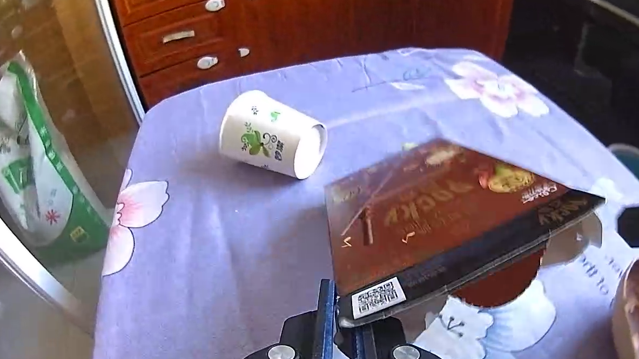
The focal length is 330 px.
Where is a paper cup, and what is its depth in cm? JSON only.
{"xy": [271, 142], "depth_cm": 27.5}
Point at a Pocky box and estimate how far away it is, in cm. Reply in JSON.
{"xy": [435, 212], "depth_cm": 14.1}
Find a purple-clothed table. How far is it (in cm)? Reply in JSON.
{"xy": [220, 246], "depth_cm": 25.5}
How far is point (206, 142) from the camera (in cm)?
35.8
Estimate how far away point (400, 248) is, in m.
0.128
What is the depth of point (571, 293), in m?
0.206
